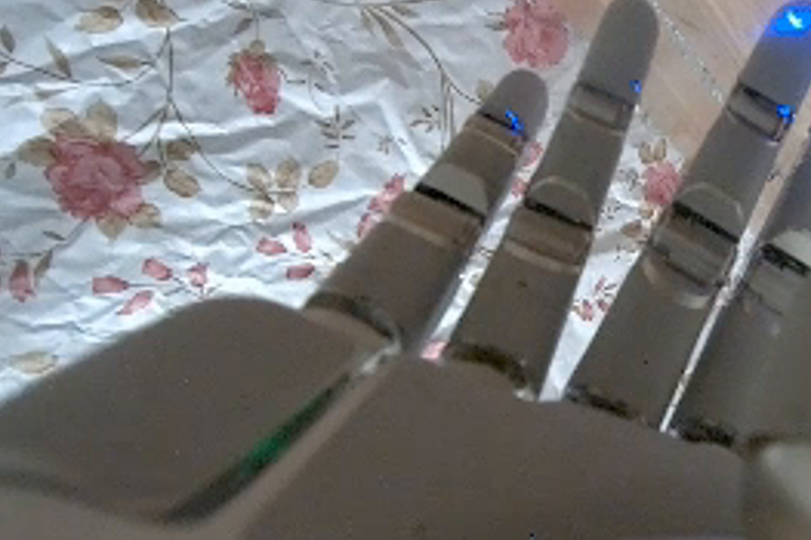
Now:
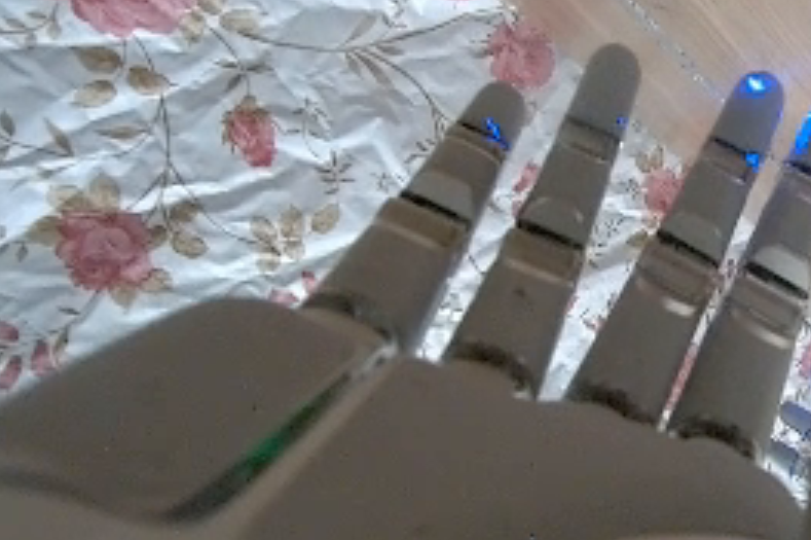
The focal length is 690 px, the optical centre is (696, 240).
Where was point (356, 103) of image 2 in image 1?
[365, 61]
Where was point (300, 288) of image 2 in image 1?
[293, 246]
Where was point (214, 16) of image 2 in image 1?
out of view
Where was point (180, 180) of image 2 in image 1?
[179, 117]
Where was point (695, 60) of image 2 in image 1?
[711, 71]
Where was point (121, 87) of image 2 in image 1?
[128, 17]
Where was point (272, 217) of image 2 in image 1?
[269, 166]
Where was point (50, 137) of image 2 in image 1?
[51, 58]
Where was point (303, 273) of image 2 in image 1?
[295, 224]
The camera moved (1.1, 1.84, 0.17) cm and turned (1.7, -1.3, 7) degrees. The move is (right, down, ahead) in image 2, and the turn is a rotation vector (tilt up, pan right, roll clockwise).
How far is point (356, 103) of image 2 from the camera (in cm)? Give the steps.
In image 1: (365, 61)
Lens distortion: small, but non-square pixels can throw off triangulation
Depth ~ 54.1 cm
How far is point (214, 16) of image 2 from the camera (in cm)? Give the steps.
In image 1: out of view, so can't triangulate
Depth ~ 47.9 cm
